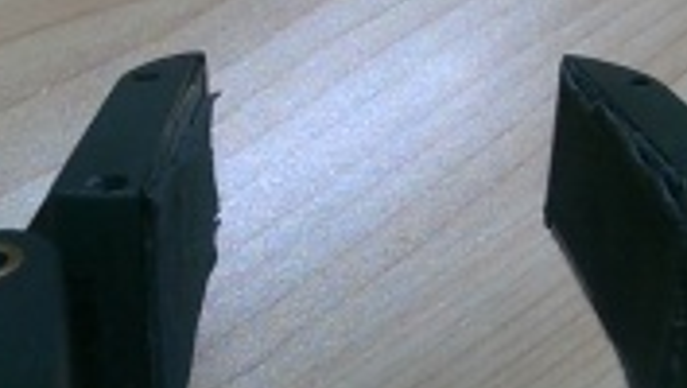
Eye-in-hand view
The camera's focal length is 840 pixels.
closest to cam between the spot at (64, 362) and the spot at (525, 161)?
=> the spot at (64, 362)
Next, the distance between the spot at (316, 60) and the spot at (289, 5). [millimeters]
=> 13 millimetres
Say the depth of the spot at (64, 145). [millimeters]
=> 138 millimetres
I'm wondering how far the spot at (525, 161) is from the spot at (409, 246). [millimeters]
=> 30 millimetres
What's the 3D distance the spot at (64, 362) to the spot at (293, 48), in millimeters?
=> 102 millimetres
